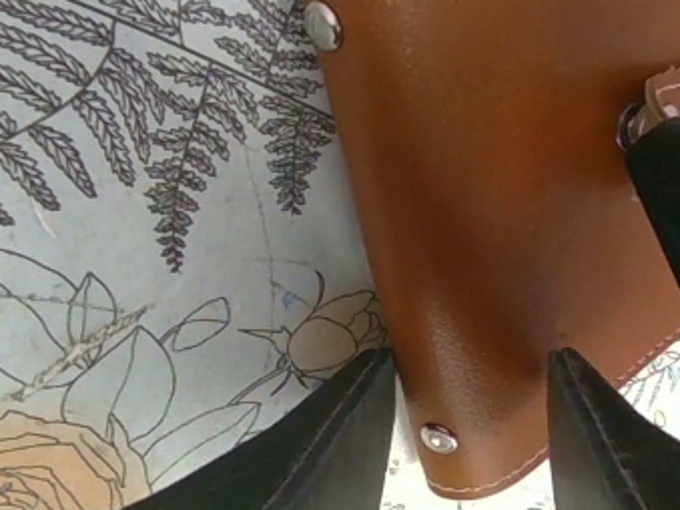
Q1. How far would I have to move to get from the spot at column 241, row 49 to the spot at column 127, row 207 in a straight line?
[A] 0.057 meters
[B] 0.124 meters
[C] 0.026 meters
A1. [C]

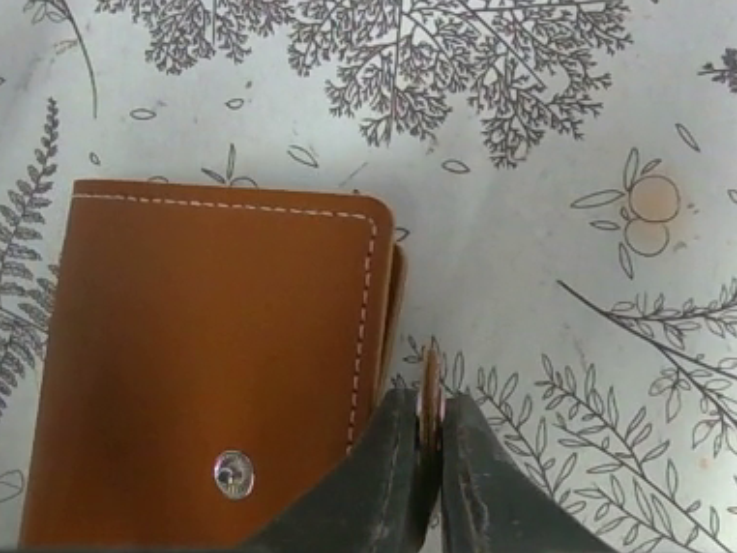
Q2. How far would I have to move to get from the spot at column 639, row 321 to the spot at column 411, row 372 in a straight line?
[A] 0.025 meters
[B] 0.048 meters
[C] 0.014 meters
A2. [B]

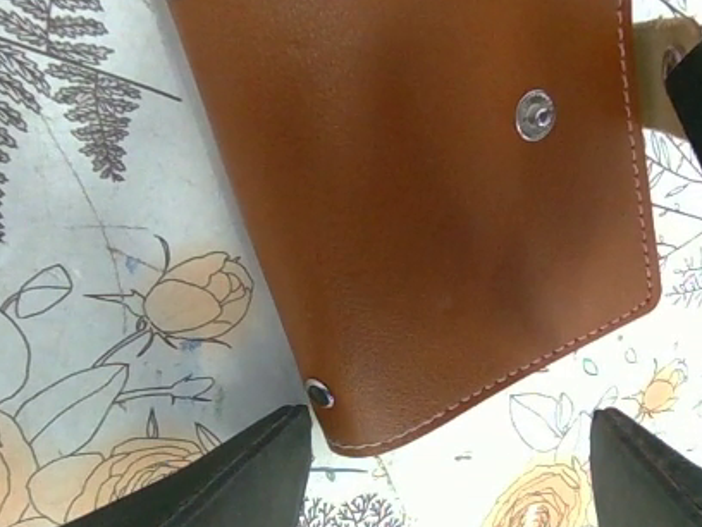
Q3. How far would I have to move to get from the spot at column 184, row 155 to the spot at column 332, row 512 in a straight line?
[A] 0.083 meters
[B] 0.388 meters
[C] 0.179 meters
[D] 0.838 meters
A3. [A]

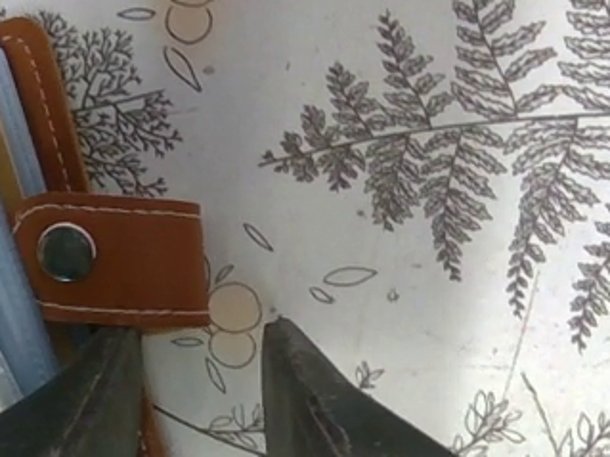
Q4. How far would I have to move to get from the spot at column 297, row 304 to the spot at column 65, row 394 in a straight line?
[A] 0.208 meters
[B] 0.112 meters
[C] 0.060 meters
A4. [C]

